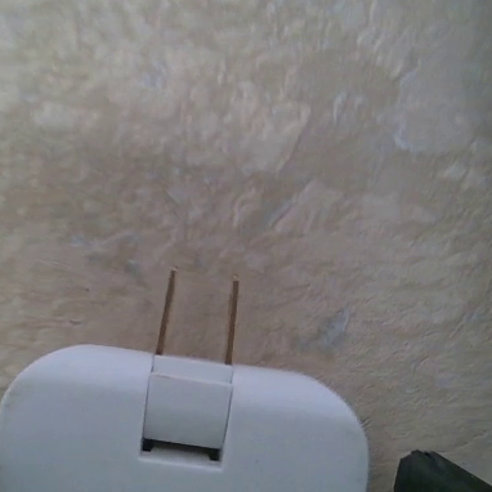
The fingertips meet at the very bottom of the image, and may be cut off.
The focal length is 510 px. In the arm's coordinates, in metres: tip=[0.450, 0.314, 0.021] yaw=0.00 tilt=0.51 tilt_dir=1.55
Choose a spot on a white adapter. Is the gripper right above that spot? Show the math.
White adapter: pixel (161, 486)
Spot straight below the gripper: (195, 481)
Error right in the picture ~ -0.006 m
Error up in the picture ~ 0.003 m
Picture right, in the arm's axes = (cos(yaw), sin(yaw)) = (cos(0.00), sin(0.00)) = (1.000, 0.000)
Picture up, in the arm's axes = (-sin(yaw), cos(yaw)) = (0.000, 1.000)
Move = error right * picture right + error up * picture up = -0.006 * (1.000, 0.000) + 0.003 * (0.000, 1.000) = (-0.006, 0.003) m
New position = tip + move = (0.450, 0.314) + (-0.006, 0.003) = (0.444, 0.317) m
Length of the move = sqrt((-0.006)**2 + 0.003**2) = 0.007 m
Lined up (within 0.02 m)? 0.007 < 0.02, so yes
